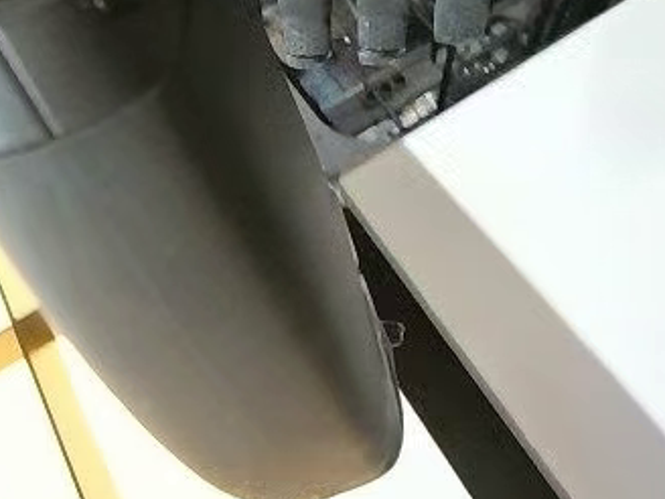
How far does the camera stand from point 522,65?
12.51 inches

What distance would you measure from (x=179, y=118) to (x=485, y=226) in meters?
0.225

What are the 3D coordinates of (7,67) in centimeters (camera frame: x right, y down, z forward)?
(-2.8, -1.6, 5.1)

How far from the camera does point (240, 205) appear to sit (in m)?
0.065

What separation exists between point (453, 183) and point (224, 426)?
0.212 metres

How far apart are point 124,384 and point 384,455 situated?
5.0 cm

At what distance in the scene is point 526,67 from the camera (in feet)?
1.040

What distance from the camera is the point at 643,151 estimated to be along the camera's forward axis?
29.0 centimetres

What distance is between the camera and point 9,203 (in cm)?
6.1

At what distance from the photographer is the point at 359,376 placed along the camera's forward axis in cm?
9.4

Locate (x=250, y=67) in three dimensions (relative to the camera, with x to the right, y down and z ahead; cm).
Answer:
(-0.9, -2.0, 6.4)

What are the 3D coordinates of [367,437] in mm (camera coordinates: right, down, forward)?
(5, 29, 102)

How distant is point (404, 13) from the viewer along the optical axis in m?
0.158

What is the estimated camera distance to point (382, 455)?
0.110 metres

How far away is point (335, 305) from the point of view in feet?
0.275
